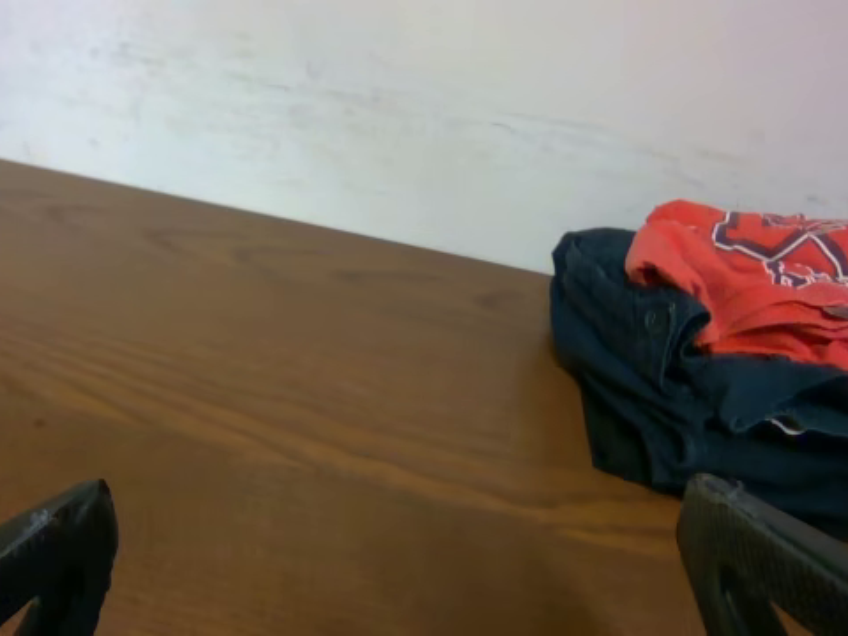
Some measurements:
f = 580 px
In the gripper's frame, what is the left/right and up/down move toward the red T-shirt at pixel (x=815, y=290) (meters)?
The alignment correction needed for the red T-shirt at pixel (x=815, y=290) in the tool frame is 0.247 meters to the right and 0.054 meters down.
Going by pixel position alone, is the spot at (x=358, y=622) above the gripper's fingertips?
No.
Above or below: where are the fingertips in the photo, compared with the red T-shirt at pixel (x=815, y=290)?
In the photo, the fingertips are below the red T-shirt at pixel (x=815, y=290).
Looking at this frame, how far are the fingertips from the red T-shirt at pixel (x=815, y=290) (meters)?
The fingertips are 0.349 meters from the red T-shirt at pixel (x=815, y=290).
